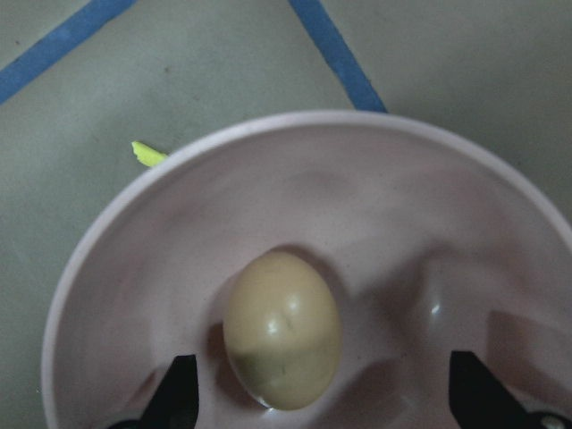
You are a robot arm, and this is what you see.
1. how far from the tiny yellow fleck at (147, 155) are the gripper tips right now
10.7 cm
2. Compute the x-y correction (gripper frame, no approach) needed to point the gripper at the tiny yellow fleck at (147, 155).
6.8 cm to the left and 8.1 cm up
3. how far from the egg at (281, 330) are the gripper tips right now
3.0 cm
